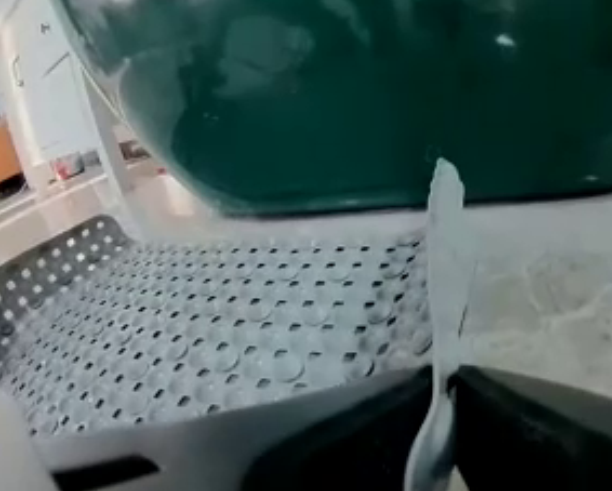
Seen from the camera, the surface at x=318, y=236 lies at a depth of 39.7 centimetres.
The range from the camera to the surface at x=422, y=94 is 28.8 centimetres.
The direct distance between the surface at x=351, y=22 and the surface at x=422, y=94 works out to 9.8 centimetres.
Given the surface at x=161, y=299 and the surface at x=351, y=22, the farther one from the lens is the surface at x=161, y=299.
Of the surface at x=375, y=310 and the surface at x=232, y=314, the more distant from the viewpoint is the surface at x=232, y=314.
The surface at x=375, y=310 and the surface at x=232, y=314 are 13.3 centimetres apart.
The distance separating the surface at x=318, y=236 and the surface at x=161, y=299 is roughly 18.8 centimetres.
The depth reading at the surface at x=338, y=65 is 30.3 centimetres.
